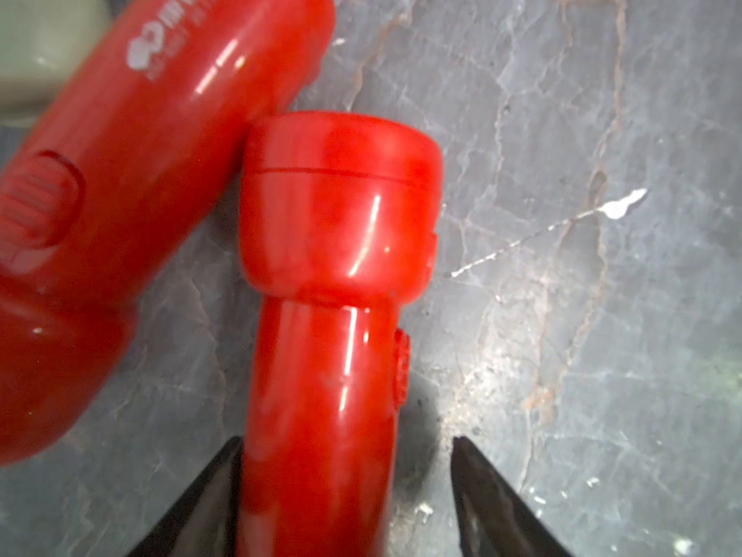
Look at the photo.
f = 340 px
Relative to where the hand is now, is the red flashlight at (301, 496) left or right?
Left, as far as I can tell.
